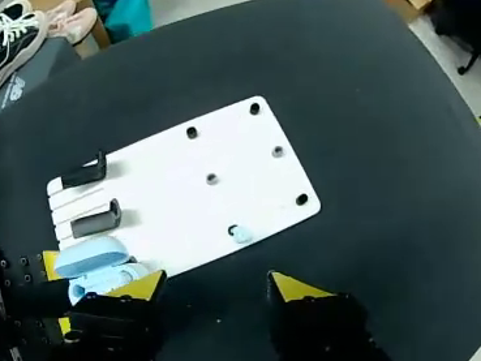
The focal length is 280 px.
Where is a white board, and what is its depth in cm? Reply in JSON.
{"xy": [181, 211], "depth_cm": 29.1}
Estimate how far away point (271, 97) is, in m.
0.341
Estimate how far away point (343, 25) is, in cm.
38.8
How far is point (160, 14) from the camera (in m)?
1.421
